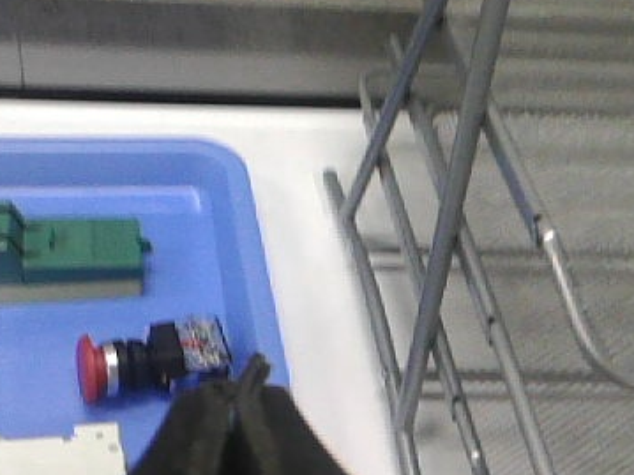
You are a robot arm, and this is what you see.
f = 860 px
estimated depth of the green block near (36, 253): 47.6 cm
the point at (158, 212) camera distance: 56.0 cm
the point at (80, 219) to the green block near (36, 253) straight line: 3.7 cm
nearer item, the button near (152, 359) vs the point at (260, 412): the point at (260, 412)
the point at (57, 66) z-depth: 62.0 cm
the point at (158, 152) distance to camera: 56.4 cm
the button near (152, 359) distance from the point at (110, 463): 6.9 cm
